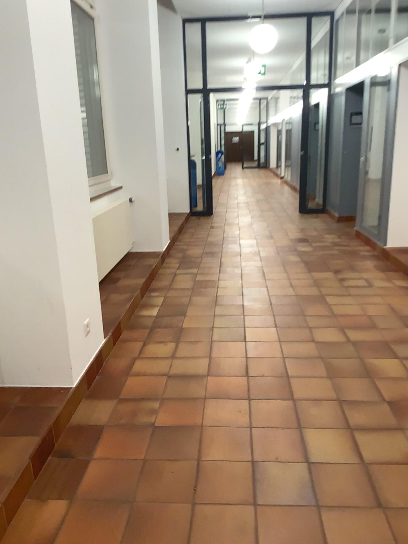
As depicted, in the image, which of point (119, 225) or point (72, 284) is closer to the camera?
point (72, 284)

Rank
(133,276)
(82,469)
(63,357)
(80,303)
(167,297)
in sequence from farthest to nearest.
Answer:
(133,276)
(167,297)
(80,303)
(63,357)
(82,469)

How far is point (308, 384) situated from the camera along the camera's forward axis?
265 centimetres

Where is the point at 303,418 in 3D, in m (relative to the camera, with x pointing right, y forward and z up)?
(0.52, 2.33, -0.79)

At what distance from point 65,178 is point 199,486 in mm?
1651

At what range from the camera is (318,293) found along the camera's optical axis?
417 cm

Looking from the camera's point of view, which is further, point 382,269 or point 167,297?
point 382,269

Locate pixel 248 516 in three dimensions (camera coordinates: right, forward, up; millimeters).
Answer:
(175, 1734, -965)

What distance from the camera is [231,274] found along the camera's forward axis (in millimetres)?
4785

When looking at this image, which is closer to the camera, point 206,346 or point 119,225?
point 206,346

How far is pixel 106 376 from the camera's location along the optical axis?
281cm

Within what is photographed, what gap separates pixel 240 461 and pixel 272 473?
0.16 m

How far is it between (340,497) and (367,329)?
177 centimetres

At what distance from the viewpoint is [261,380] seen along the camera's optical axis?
8.93 feet

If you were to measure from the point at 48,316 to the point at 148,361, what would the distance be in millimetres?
832

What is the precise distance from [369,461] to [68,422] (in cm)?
148

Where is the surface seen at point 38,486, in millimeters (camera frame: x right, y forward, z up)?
(-708, 1933, -948)

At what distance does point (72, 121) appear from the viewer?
249cm

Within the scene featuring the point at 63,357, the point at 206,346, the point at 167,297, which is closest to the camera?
the point at 63,357

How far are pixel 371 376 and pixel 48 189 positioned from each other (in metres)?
2.12

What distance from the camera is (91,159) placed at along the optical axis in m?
4.89

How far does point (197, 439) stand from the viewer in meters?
2.20

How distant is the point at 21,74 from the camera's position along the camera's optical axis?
210 centimetres
